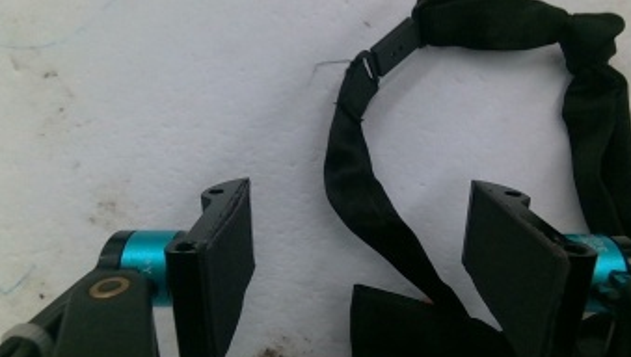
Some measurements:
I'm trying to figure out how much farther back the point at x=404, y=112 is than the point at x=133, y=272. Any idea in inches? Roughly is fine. 2 in.
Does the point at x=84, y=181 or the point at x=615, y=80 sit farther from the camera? The point at x=84, y=181.
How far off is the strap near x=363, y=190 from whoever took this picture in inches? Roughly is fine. 4 in.
